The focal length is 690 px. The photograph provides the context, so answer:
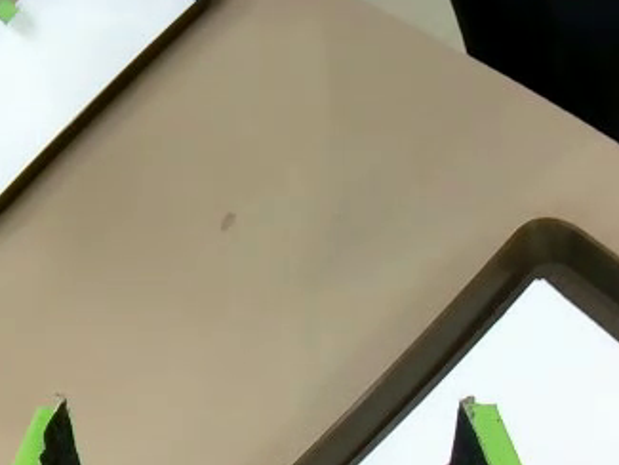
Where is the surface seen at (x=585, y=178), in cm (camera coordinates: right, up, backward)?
(20.4, 3.9, -47.6)

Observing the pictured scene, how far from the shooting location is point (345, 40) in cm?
61.5

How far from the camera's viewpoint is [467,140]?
52.5 cm

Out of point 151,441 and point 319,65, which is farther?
point 319,65

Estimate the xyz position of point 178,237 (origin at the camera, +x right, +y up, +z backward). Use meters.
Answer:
(-0.114, -0.004, -0.588)

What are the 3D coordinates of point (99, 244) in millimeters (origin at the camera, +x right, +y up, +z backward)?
(-194, -12, -618)

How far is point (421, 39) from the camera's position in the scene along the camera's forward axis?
0.584 metres

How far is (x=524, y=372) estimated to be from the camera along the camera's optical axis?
430mm

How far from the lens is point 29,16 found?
0.830 meters

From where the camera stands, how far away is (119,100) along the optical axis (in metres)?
0.692

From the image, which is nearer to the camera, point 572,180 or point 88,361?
point 572,180

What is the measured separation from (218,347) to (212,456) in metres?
0.086

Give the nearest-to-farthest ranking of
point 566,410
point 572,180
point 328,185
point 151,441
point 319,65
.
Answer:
point 566,410, point 572,180, point 151,441, point 328,185, point 319,65

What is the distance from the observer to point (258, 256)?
0.551 meters

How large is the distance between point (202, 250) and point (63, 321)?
151 millimetres

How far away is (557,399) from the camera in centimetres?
41.5

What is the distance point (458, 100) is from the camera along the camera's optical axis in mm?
545

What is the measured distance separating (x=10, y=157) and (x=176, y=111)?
218 mm

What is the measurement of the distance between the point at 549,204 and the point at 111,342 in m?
0.373

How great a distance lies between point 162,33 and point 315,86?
186mm

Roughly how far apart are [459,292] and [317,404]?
5.15 inches

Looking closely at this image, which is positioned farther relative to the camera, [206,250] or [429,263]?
[206,250]

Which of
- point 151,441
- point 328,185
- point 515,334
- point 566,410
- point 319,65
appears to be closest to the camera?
point 566,410
